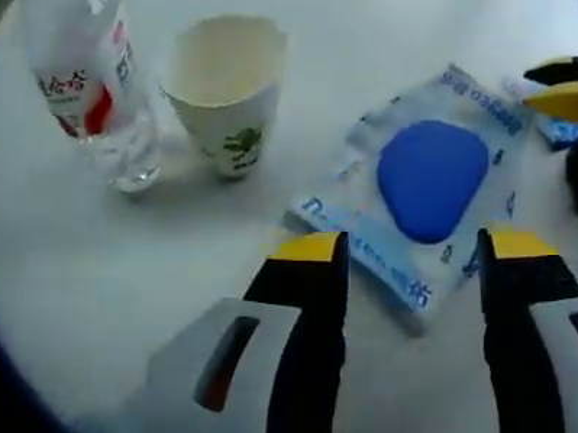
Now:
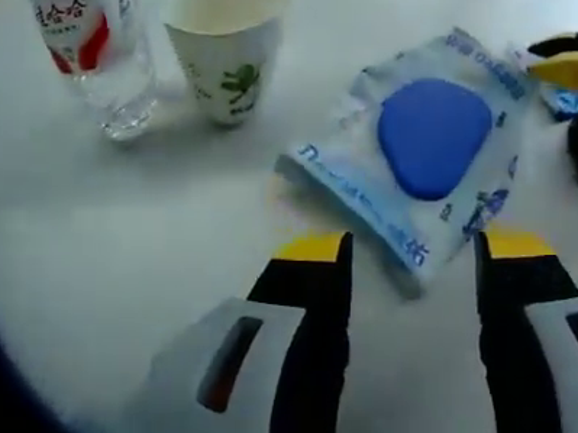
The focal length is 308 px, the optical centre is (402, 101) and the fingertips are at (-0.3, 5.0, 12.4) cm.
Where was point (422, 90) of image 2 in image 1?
[419, 133]
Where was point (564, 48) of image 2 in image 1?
[561, 78]
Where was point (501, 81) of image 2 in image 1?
[498, 118]
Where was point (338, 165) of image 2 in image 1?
[341, 217]
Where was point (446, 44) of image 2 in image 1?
[442, 83]
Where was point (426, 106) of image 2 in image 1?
[424, 149]
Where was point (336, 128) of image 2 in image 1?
[337, 180]
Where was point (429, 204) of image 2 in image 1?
[430, 247]
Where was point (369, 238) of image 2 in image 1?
[372, 284]
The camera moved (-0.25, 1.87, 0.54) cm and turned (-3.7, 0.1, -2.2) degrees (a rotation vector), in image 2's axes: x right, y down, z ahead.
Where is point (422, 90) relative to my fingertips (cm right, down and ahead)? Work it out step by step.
In image 1: (419, 133)
Lens distortion: small
Without the rotation = (419, 133) rotated by (3.7, -0.1, 2.2) degrees = (418, 114)
Disparity in y = 114 - 90 = 24 px
Pixels from centre = 114 - 101 = 13 px
Depth = (focal length * move down - pixels from centre * move ahead) / disparity = (308 * 1.87 - 13 * 0.54) / 24 = (575.96 - 7.02) / 24 = 568.94 / 24 = 23.7 cm
Right of the camera = (x - centre x) * depth / focal length = (422 - 402) * 23.7 / 308 = 1.5 cm
Down from the camera = (y - centre y) * depth / focal length = (90 - 101) * 23.7 / 308 = -0.8 cm
From the fingertips = (right, down, depth) - fingertips = (1.5, -0.8, 23.7) - (-0.3, 5.0, 12.4) = (1.8, -5.8, 11.3) cm
Between the fingers? no
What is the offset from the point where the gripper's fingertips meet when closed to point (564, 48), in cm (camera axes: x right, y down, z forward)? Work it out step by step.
In image 1: (561, 78)
Lens distortion: too large to triangulate
Depth by eye ≈ 25.1 cm
Right of the camera ≈ 14.8 cm
Down from the camera ≈ -4.9 cm
From the fingertips = (right, down, depth) - fingertips = (14.8, -4.9, 25.1) - (-0.3, 5.0, 12.4) = (15.1, -9.9, 12.7) cm
Between the fingers? no
